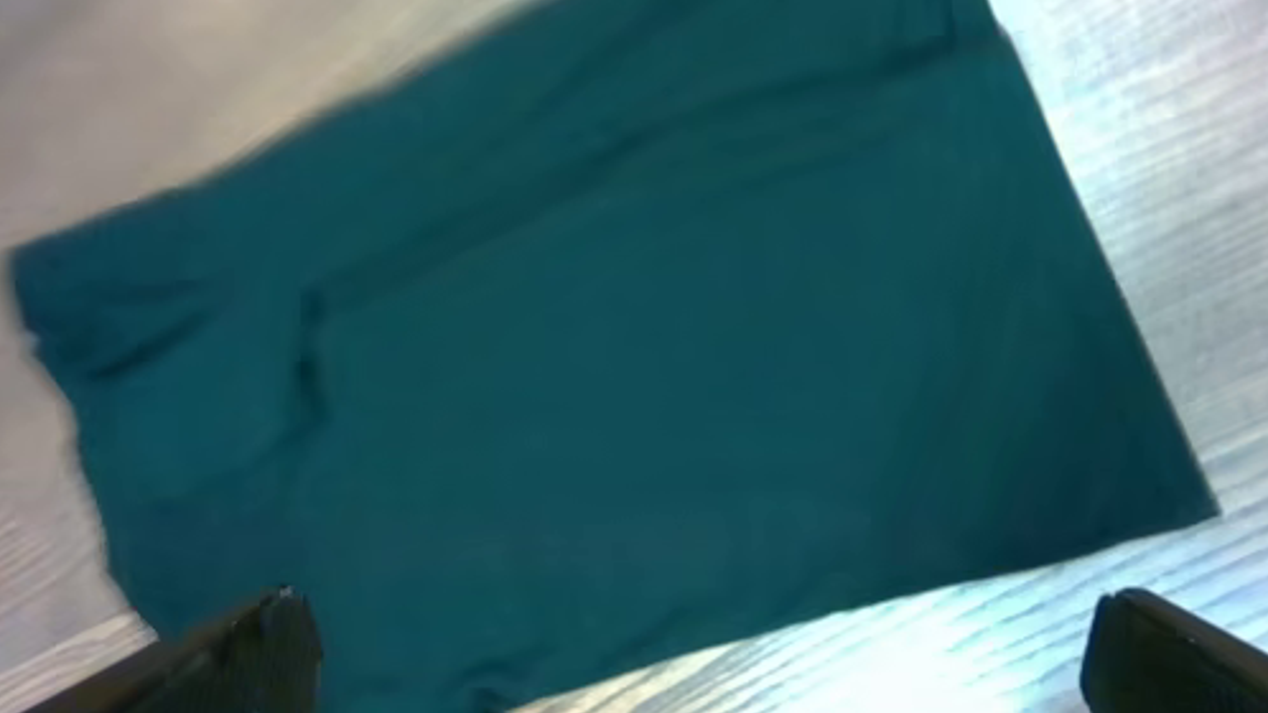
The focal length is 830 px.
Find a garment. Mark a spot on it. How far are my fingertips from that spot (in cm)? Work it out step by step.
Where the fingertips would meet: pixel (698, 631), depth ~ 9.5 cm
Garment: pixel (619, 365), depth ~ 43.9 cm
Forward = object depth - fingertip depth = 43.9 - 9.5 = 34.4 cm
Right of the fingertips ~ -4.2 cm
Down from the fingertips ~ -1.5 cm
Straight-line distance = sqrt(forward**2 + right**2 + down**2) = sqrt(34.4**2 + (-4.2)**2 + (-1.5)**2) = 34.7 cm
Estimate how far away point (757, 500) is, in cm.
42.0
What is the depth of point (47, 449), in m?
0.575
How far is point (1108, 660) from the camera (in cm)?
9.1
